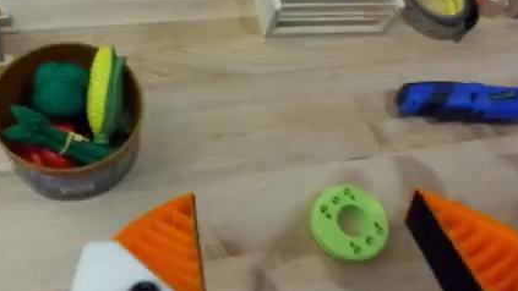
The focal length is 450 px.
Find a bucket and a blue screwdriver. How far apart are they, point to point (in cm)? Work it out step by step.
Bucket: at (77, 182), depth ≈ 41.8 cm
Blue screwdriver: at (442, 100), depth ≈ 56.9 cm
Gap in the image plane ≈ 43.6 cm
Depth gap = 56.9 - 41.8 = 15.1 cm
Distance = sqrt(gap in the image plane^2 + depth gap^2) = sqrt(43.6^2 + 15.1^2) = 46.1 cm
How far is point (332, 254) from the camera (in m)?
0.49
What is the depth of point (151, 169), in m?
0.50
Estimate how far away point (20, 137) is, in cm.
39.4
